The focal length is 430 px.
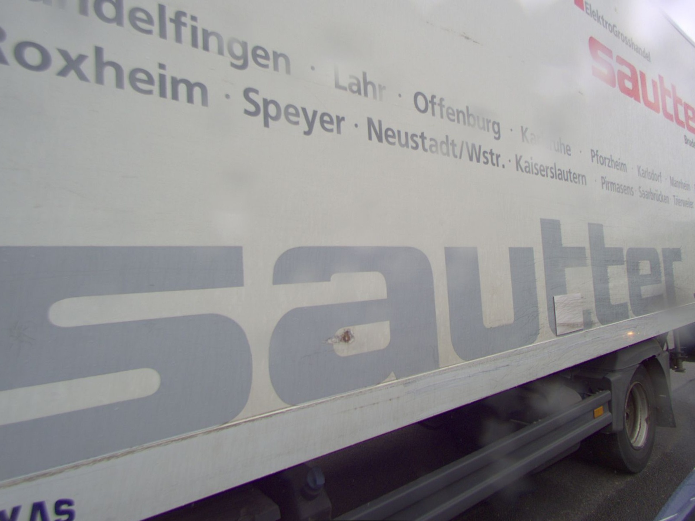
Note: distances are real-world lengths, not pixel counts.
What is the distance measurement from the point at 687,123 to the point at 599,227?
7.50ft

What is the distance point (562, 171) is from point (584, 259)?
52 cm

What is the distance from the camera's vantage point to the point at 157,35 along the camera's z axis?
1019mm

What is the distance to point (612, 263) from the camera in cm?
260

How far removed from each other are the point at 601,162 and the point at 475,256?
148 centimetres

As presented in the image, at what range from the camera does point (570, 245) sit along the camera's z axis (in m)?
2.39

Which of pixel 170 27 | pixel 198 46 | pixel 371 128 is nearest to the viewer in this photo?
pixel 170 27

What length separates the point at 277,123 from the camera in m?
1.41

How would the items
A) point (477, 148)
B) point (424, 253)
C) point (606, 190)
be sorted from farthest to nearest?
point (606, 190) > point (424, 253) > point (477, 148)

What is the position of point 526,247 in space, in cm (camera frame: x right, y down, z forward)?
(75, -5, 178)

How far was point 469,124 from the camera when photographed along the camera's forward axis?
172 centimetres

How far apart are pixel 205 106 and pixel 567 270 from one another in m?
1.97

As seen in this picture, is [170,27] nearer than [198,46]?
Yes

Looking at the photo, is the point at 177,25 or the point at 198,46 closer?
the point at 177,25

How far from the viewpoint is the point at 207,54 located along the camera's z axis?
1.16 metres

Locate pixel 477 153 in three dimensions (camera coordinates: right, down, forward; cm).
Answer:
(53, -42, 175)

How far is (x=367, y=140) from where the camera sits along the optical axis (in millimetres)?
1806

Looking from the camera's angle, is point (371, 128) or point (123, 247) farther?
point (371, 128)

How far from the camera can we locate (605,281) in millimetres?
2526

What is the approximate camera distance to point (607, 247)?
2552mm

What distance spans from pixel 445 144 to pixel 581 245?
4.21 ft

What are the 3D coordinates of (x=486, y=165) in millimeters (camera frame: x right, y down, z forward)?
(587, -386, 1790)

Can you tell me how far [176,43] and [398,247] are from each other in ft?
3.93
